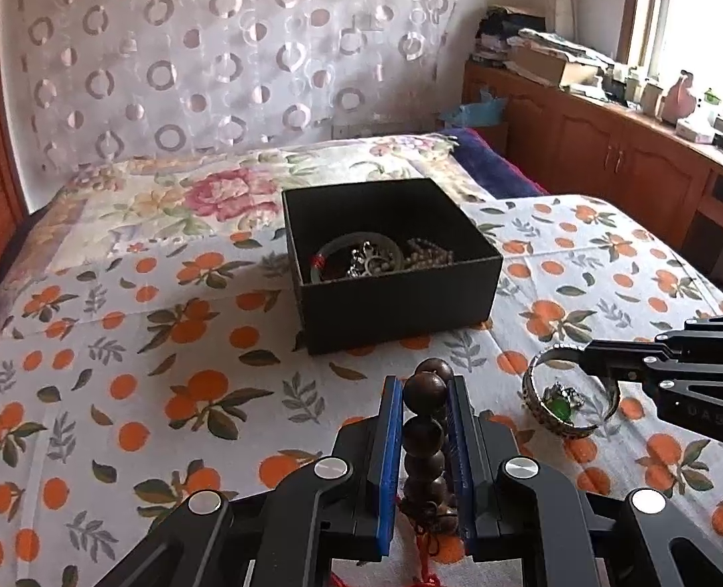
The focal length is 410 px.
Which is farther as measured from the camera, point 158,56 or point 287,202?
point 158,56

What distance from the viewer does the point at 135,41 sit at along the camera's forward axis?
1.45m

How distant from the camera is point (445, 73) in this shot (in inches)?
79.11

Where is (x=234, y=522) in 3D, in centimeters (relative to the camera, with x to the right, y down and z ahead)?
(-2.6, 4.4, 7.0)

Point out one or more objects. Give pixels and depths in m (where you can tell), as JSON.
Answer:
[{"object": "silver bangle", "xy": [571, 394]}, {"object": "orange-print bedspread", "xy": [125, 367], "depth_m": 0.248}, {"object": "wooden bead bracelet", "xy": [425, 437]}, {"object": "open black box", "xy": [390, 267]}]

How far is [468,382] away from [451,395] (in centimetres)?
14.4

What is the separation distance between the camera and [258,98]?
6.052ft

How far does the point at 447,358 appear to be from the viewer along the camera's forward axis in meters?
0.26

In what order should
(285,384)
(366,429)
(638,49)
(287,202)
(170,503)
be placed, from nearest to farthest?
(366,429) → (170,503) → (285,384) → (287,202) → (638,49)

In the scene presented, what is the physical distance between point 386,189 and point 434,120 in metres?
2.03

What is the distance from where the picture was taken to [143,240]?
882 millimetres

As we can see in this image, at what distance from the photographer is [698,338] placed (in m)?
0.18

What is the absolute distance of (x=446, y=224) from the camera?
0.32 m

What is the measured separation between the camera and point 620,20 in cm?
136.2

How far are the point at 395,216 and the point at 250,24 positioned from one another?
5.993ft

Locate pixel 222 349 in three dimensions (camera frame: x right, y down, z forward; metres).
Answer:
(-0.094, 0.037, 0.265)

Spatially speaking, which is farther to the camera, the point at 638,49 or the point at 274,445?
the point at 638,49

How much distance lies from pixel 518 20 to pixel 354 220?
206.1 cm
